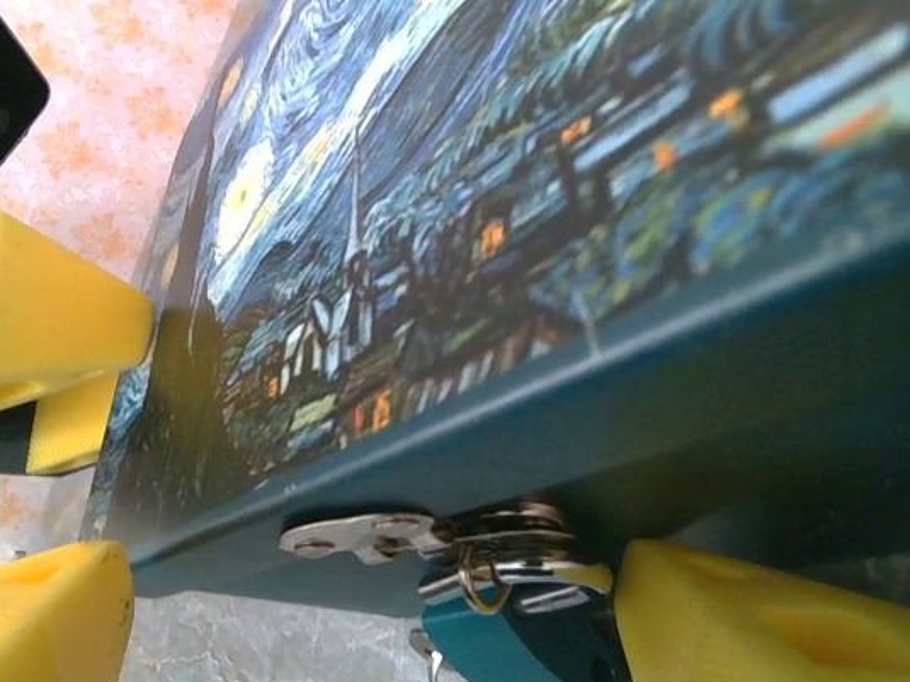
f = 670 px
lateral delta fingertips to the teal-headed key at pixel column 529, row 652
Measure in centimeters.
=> 2.1 cm right.
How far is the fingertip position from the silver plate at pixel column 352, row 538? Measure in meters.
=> About 0.021 m.
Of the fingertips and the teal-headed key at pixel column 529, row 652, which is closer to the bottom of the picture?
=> The teal-headed key at pixel column 529, row 652.
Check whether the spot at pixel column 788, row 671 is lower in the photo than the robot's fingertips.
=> Yes.
